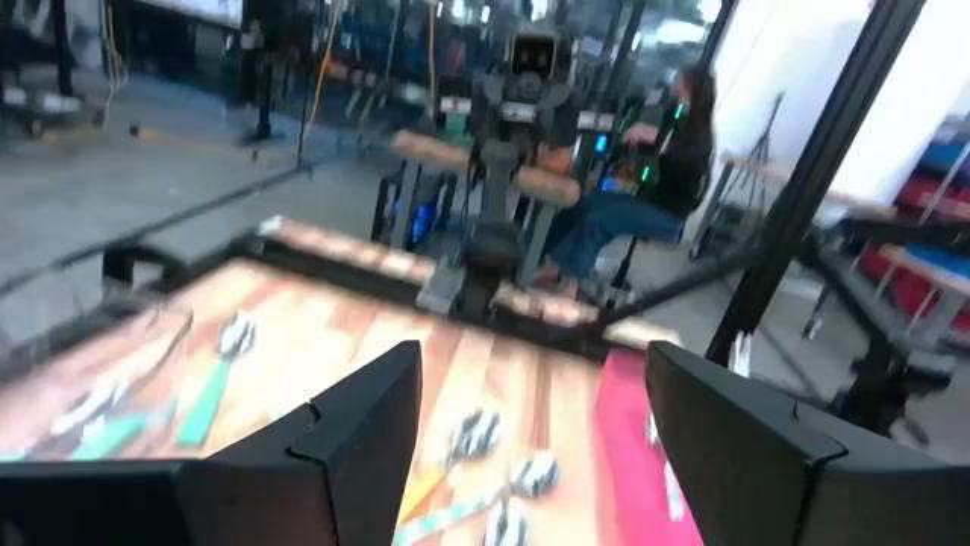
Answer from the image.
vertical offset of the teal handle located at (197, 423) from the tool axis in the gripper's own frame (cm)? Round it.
down 21 centimetres
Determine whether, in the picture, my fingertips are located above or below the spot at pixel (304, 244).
below
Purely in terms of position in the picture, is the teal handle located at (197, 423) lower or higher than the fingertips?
lower
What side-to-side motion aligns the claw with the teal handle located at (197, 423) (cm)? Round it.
left 27 centimetres
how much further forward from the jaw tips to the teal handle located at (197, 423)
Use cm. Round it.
26 centimetres
